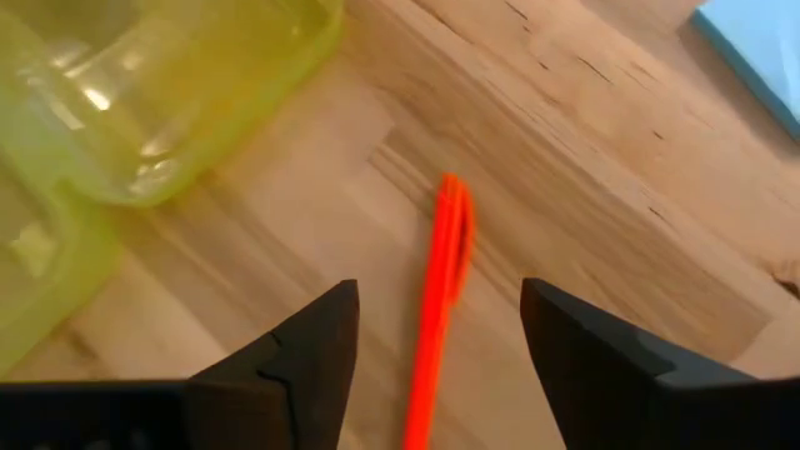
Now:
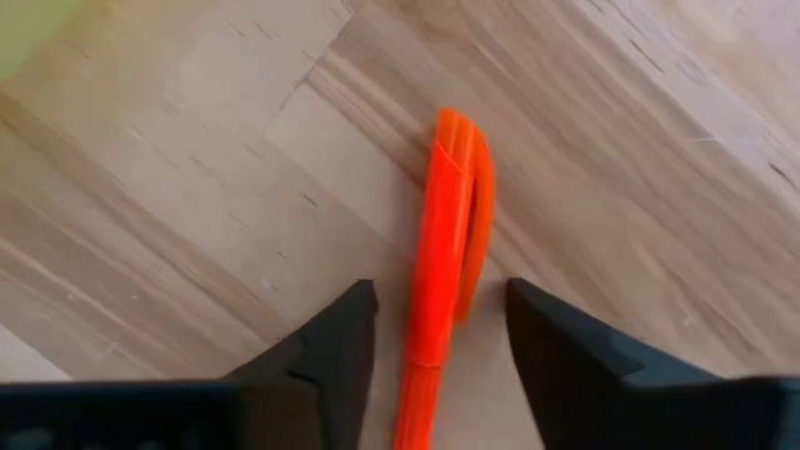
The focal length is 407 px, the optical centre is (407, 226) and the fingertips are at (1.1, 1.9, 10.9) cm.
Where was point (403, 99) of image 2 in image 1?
[422, 169]
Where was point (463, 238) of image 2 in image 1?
[456, 249]
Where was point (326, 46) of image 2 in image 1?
[380, 141]
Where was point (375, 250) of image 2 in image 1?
[402, 256]
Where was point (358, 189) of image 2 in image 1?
[393, 220]
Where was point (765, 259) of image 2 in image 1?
[653, 268]
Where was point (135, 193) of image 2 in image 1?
[266, 222]
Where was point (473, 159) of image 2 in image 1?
[461, 202]
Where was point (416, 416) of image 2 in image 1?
[424, 372]
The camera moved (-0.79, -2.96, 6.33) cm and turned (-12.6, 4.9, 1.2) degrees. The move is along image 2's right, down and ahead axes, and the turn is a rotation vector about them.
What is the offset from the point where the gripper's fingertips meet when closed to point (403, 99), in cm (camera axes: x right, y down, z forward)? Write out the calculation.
Match in image 1: (422, 169)
Lens distortion: small
With the camera's turn undone = (422, 169) rotated by (12.6, -4.9, -1.2) degrees = (385, 73)
Parallax in y = 73 - 99 = -26 px
Pixels from centre = 73 - 226 = -153 px
Depth = (focal length * move down - pixels from centre * move ahead) / parallax = (407 * (-2.96) - (-153) * 6.33) / (-26) = (-1204.72 - (-968.49)) / (-26) = -236.23 / (-26) = 9.1 cm
Right of the camera = (x - centre x) * depth / focal length = (403 - 407) * 9.1 / 407 = -0.1 cm
Down from the camera = (y - centre y) * depth / focal length = (99 - 226) * 9.1 / 407 = -2.8 cm
Offset = (right, down, depth) - fingertips = (-0.1, -2.8, 9.1) - (1.1, 1.9, 10.9) = (-1.2, -4.7, -1.8) cm
Would closing now pinch that exact spot? no
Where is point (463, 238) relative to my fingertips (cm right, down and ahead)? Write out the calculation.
Match in image 1: (456, 249)
Lens distortion: small
With the camera's turn undone = (456, 249) rotated by (12.6, -4.9, -1.2) degrees = (421, 158)
Parallax in y = 158 - 238 = -80 px
Pixels from centre = 158 - 226 = -68 px
Depth = (focal length * move down - pixels from centre * move ahead) / parallax = (407 * (-2.96) - (-68) * 6.33) / (-80) = (-1204.72 - (-430.44)) / (-80) = -774.28 / (-80) = 9.7 cm
Right of the camera = (x - centre x) * depth / focal length = (463 - 407) * 9.7 / 407 = 1.3 cm
Down from the camera = (y - centre y) * depth / focal length = (238 - 226) * 9.7 / 407 = 0.3 cm
Offset = (right, down, depth) - fingertips = (1.3, 0.3, 9.7) - (1.1, 1.9, 10.9) = (0.2, -1.6, -1.2) cm
Would closing now pinch that exact spot? no
